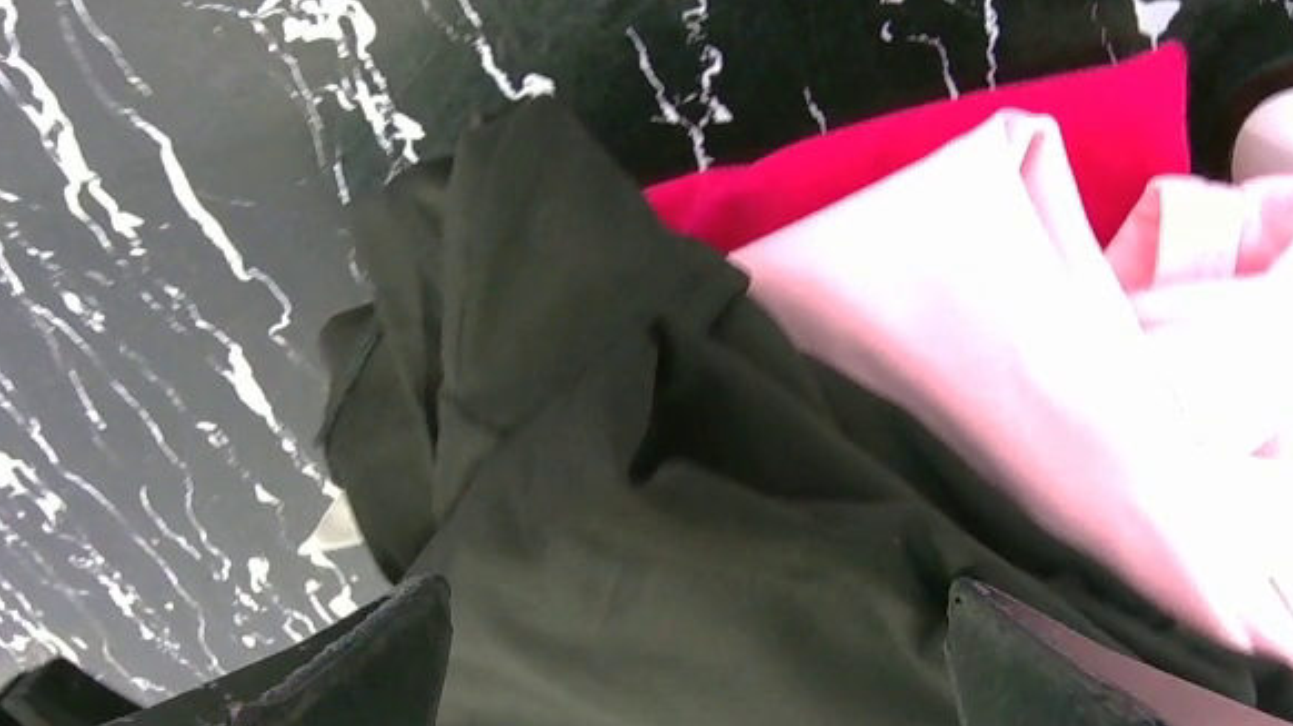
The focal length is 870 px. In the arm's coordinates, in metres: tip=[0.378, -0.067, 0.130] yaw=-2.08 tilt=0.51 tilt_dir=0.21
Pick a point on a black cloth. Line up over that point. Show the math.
Black cloth: at (700, 545)
Where the gripper would land: (700, 585)
Offset right in the image: about 0.000 m
Offset up in the image: about 0.009 m
Image right, in the arm's axes = (cos(yaw), sin(yaw)) = (cos(-2.08), sin(-2.08)) = (-0.487, -0.873)
Image up, in the arm's axes = (-sin(yaw), cos(yaw)) = (0.873, -0.487)
Move = offset right * image right + offset up * image up = 0.000 * (-0.487, -0.873) + 0.009 * (0.873, -0.487) = (0.008, -0.004) m
Goal = tip + move = (0.378, -0.067) + (0.008, -0.004) = (0.386, -0.071) m
Distance to move = sqrt(0.008^2 + (-0.004)^2) = 0.009 m
Already lined up (within 0.02 m)? 0.009 < 0.02, so yes
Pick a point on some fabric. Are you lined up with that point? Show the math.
Fabric: at (1178, 394)
Where the gripper would land: (700, 585)
Offset right in the image: about 0.074 m
Offset up in the image: about 0.029 m
Image right, in the arm's axes = (cos(yaw), sin(yaw)) = (cos(-2.08), sin(-2.08)) = (-0.487, -0.873)
Image up, in the arm's axes = (-sin(yaw), cos(yaw)) = (0.873, -0.487)
Move = offset right * image right + offset up * image up = 0.074 * (-0.487, -0.873) + 0.029 * (0.873, -0.487) = (-0.011, -0.079) m
Goal = tip + move = (0.378, -0.067) + (-0.011, -0.079) = (0.367, -0.146) m
Distance to move = sqrt((-0.011)^2 + (-0.079)^2) = 0.080 m
Lined up (within 0.02 m)? 0.080 >= 0.02, so no
